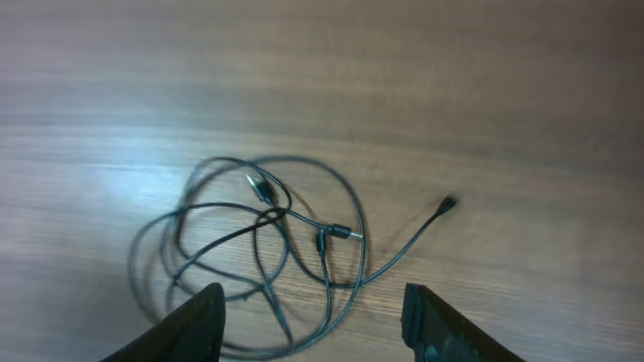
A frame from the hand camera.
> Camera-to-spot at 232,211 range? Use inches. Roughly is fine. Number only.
12
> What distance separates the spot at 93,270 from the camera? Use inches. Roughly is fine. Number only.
12
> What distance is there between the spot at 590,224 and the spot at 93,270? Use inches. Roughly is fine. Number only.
18
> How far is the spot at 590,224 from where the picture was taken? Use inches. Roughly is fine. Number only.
11
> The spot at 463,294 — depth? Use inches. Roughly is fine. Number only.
11
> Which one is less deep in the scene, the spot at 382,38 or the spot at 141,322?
spot at 141,322
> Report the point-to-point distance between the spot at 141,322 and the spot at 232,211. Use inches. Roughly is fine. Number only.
5
